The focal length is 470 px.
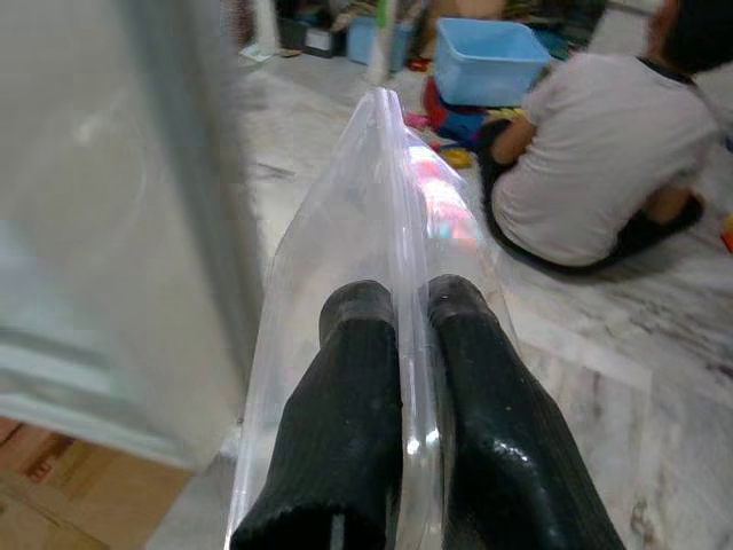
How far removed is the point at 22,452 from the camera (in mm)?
680

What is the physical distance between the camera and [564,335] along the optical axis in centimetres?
99.9

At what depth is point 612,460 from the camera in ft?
2.788

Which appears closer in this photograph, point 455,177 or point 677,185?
point 455,177

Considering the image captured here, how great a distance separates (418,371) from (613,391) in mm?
1015

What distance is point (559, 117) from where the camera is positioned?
0.890m

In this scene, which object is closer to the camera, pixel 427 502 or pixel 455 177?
pixel 427 502

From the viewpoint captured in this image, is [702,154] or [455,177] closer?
[455,177]

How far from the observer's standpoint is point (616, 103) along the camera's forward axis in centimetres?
85.9

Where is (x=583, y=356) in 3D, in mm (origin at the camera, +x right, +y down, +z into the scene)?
(457, 181, 972)

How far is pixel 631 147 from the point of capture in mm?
866

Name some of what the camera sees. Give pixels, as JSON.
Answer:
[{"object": "clear plastic bag", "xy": [396, 182]}]

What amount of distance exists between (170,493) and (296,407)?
2.712 ft

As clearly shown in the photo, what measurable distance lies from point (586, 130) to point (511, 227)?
0.857 ft

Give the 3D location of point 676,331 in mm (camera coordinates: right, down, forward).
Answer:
(699, 136, 1038)

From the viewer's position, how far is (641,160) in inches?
34.38

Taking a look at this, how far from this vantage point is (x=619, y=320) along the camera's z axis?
1041 millimetres

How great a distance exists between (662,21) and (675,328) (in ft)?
2.108
